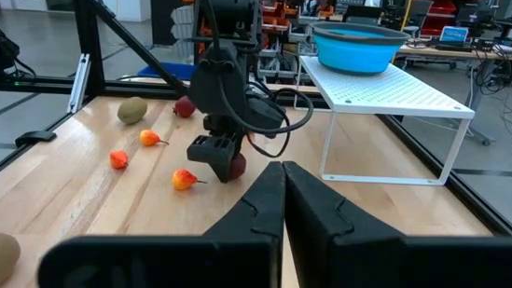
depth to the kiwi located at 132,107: 63.2 cm
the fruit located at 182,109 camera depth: 67.2 cm
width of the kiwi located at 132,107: 6.4 cm
